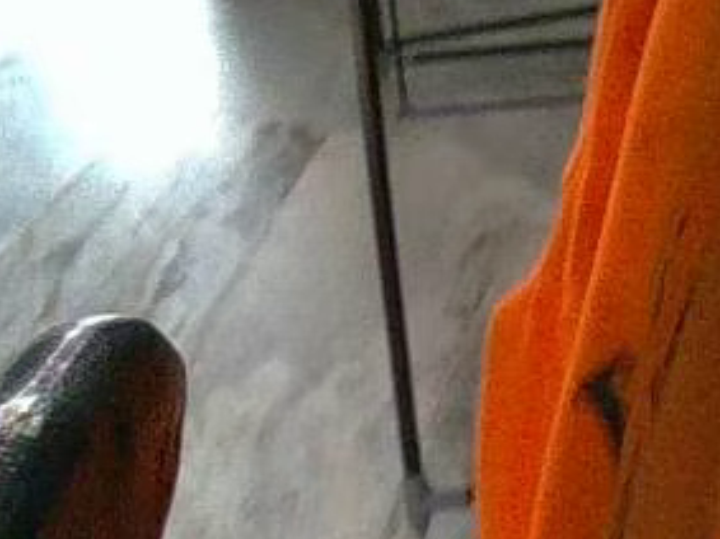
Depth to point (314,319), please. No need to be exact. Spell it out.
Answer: One hundred eight centimetres.
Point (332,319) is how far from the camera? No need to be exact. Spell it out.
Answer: One hundred eight centimetres.
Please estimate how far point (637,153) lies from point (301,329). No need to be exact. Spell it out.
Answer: Eighty-nine centimetres.
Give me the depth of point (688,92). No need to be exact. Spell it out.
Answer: Twenty centimetres.
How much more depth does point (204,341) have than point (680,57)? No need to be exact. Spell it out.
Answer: Eighty-eight centimetres.
